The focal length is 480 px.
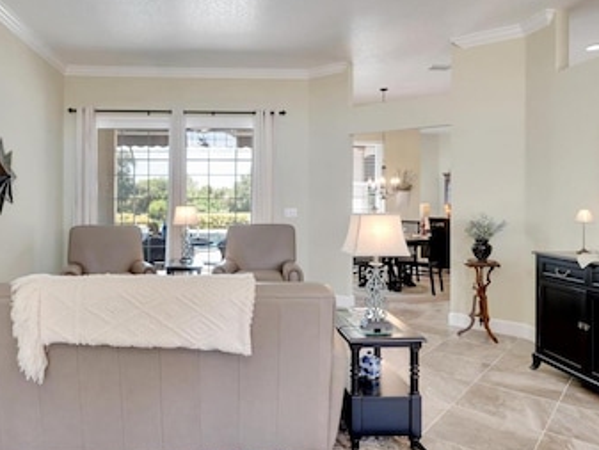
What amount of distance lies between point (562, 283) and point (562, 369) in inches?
24.2

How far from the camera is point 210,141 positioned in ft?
19.8

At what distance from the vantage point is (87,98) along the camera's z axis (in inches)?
226

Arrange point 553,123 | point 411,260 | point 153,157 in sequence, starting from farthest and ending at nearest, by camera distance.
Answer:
1. point 411,260
2. point 153,157
3. point 553,123

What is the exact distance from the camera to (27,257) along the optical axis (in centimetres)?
464

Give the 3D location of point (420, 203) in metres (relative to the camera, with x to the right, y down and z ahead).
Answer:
(2.48, -0.49, 10.50)

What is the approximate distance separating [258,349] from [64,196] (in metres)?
4.50

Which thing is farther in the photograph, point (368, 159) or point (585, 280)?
point (368, 159)

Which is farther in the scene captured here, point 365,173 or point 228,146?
point 365,173

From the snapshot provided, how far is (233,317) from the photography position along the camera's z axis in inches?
85.7

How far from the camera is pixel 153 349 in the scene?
2.21 meters

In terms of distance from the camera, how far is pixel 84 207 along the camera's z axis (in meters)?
5.74

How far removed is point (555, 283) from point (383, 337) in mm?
1897

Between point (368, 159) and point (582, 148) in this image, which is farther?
point (368, 159)

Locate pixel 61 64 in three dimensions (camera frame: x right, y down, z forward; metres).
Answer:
(-2.90, -1.95, 5.44)

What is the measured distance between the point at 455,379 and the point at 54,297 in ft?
9.76

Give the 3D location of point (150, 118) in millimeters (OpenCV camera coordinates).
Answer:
(-1916, -1363, 5863)

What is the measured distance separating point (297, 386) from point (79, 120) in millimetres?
4813

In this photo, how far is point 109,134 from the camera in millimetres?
5843

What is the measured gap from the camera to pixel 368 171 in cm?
1067

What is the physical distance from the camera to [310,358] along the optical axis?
91.1 inches

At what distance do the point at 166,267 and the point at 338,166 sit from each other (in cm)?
244

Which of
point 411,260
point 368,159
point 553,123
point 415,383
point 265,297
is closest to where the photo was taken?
point 265,297
